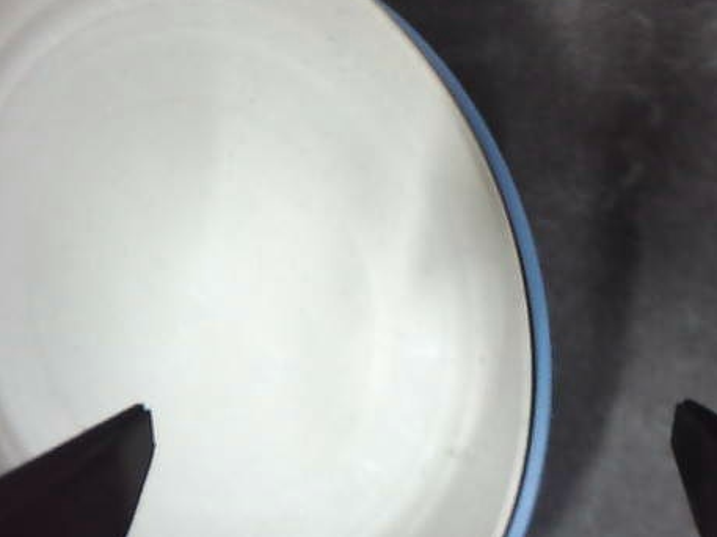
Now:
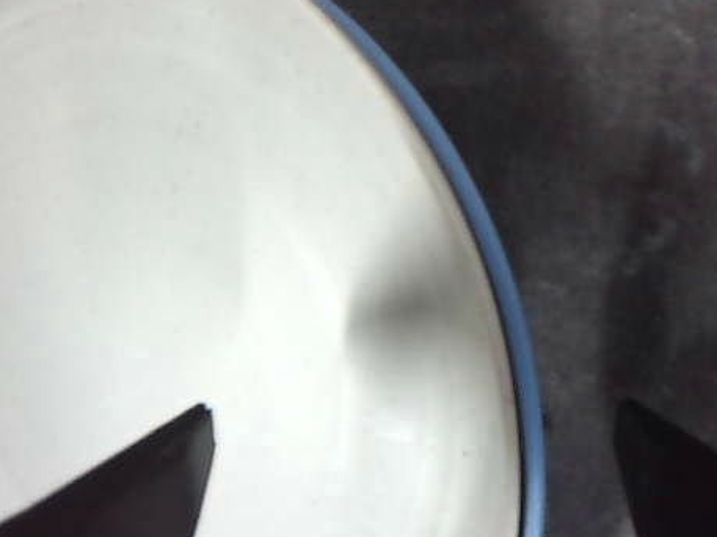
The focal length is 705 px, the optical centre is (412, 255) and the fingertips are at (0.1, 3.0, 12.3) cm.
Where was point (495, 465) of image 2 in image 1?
[509, 365]
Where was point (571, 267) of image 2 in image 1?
[562, 206]
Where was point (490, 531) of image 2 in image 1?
[505, 421]
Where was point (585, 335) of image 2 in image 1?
[576, 260]
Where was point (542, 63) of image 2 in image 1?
[534, 44]
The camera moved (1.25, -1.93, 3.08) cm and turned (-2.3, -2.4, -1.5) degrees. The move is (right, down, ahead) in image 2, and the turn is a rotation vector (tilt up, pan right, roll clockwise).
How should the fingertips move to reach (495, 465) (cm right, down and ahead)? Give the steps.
In image 1: (509, 365)
Lens distortion: small
With the camera's turn undone = (509, 365) rotated by (2.3, 2.4, 1.5) degrees = (536, 340)
Shift in y = 340 - 465 = -125 px
Pixels from centre = 340 - 255 = 85 px
Depth = (focal length · move down - pixels from centre · move ahead) / shift = (705 · (-1.93) - 85 · 3.08) / (-125) = (-1360.65 - 261.8) / (-125) = -1622.45 / (-125) = 13.0 cm
Right of the camera = (x - centre x) · depth / focal length = (495 - 412) · 13.0 / 705 = 1.5 cm
Down from the camera = (y - centre y) · depth / focal length = (465 - 255) · 13.0 / 705 = 3.9 cm
From the fingertips = (right, down, depth) - fingertips = (1.5, 3.9, 13.0) - (0.1, 3.0, 12.3) = (1.4, 0.9, 0.7) cm
Between the fingers? maybe
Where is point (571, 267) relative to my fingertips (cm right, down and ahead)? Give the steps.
In image 1: (562, 206)
Lens distortion: small
With the camera's turn undone = (562, 206) rotated by (2.3, 2.4, 1.5) degrees = (595, 181)
Shift in y = 181 - 267 = -86 px
Pixels from centre = 181 - 255 = -74 px
Depth = (focal length · move down - pixels from centre · move ahead) / shift = (705 · (-1.93) - (-74) · 3.08) / (-86) = (-1360.65 - (-227.92)) / (-86) = -1132.73 / (-86) = 13.2 cm
Right of the camera = (x - centre x) · depth / focal length = (571 - 412) · 13.2 / 705 = 3.0 cm
Down from the camera = (y - centre y) · depth / focal length = (267 - 255) · 13.2 / 705 = 0.2 cm
From the fingertips = (right, down, depth) - fingertips = (3.0, 0.2, 13.2) - (0.1, 3.0, 12.3) = (2.9, -2.8, 0.9) cm
Between the fingers? no
